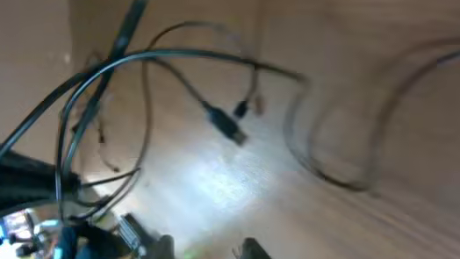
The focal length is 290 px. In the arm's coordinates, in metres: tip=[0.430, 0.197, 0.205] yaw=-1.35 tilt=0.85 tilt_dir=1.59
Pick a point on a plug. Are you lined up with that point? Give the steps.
Plug: pixel (225, 125)
Spot straight below the gripper: (403, 142)
Error right in the image ≈ -0.207 m
Error up in the image ≈ -0.018 m (measured in the arm's xy plane; from this camera angle, the point appears above the landing spot)
Image right, in the arm's axes = (cos(yaw), sin(yaw)) = (cos(-1.35), sin(-1.35)) = (0.219, -0.976)
Image up, in the arm's axes = (-sin(yaw), cos(yaw)) = (0.976, 0.219)
Move = error right · image right + error up · image up = -0.207 · (0.219, -0.976) + (-0.018) · (0.976, 0.219) = (-0.063, 0.198) m
Target = tip + move = (0.430, 0.197) + (-0.063, 0.198) = (0.367, 0.395) m
Length of the move = √((-0.063)² + 0.198²) = 0.208 m
Lined up (within 0.02 m)? 0.208 ≥ 0.02, so no
